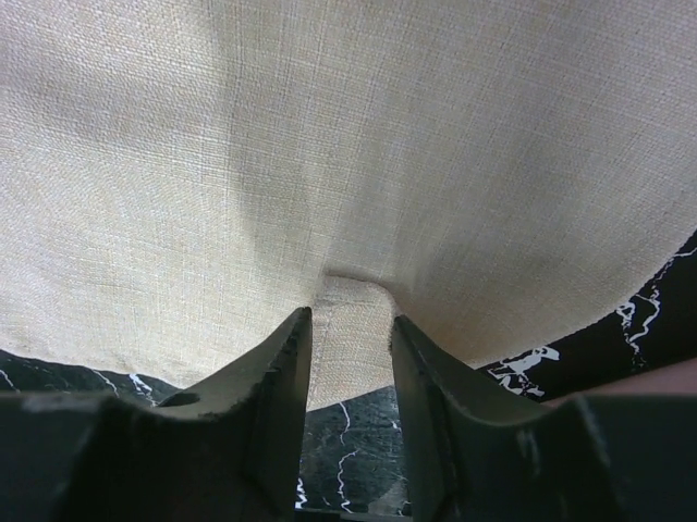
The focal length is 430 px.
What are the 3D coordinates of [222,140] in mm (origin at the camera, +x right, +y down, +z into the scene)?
(-38, -37, 124)

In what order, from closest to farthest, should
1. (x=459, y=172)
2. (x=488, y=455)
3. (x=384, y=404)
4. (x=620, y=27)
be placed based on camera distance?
(x=488, y=455)
(x=620, y=27)
(x=459, y=172)
(x=384, y=404)

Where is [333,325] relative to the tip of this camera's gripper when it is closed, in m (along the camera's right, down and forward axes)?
(-0.006, 0.004, 0.016)

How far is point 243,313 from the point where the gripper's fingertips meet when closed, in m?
0.047

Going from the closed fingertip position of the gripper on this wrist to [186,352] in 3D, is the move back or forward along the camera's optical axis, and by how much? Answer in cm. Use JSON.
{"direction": "forward", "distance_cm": 4.2}

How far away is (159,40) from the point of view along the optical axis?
108mm

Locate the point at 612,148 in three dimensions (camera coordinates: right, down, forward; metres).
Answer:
(0.070, -0.032, 0.114)

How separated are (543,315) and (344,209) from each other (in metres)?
0.084

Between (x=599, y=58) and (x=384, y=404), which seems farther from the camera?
(x=384, y=404)

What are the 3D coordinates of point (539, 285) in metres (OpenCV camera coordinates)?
(0.065, 0.007, 0.147)

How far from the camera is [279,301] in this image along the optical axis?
0.165m

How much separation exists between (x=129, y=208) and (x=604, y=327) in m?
0.175

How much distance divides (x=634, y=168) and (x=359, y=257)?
0.279ft

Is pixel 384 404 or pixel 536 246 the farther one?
pixel 384 404

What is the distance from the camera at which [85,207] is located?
14.4cm

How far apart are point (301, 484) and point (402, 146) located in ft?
0.772

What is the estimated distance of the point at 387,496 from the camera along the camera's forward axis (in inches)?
10.61

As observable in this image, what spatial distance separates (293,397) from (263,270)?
62 millimetres

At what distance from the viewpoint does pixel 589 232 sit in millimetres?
132

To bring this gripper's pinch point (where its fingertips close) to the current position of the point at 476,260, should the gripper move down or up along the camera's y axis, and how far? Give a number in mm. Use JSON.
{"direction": "up", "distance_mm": 21}

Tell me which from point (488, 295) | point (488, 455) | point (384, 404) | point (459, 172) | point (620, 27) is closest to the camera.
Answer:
point (488, 455)

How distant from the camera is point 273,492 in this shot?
0.266ft

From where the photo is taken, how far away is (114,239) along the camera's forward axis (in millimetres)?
152

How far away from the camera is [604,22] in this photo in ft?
0.316

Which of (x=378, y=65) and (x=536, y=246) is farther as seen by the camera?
(x=536, y=246)

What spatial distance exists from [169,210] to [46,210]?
1.80 inches

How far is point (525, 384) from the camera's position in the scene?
0.598ft
